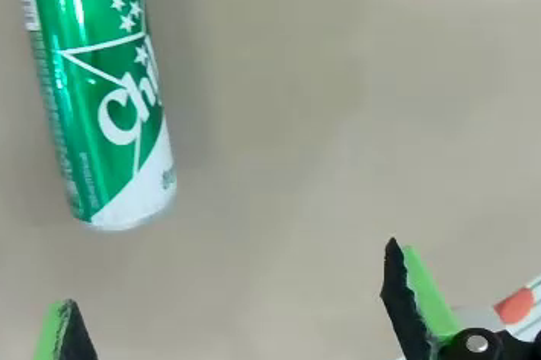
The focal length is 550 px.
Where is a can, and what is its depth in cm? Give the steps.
Location: (95, 93)
Endpoints: (41, 86), (156, 64)
Apparent size = sqrt((156 - 41)^2 + (86 - 64)^2) = 117 px
Real size ≈ 4.9 cm
Depth = focal length * real size / apparent size = 550 * 4.9 / 117 = 23.0 cm
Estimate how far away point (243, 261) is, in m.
0.313
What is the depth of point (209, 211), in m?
0.300
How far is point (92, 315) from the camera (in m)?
0.314
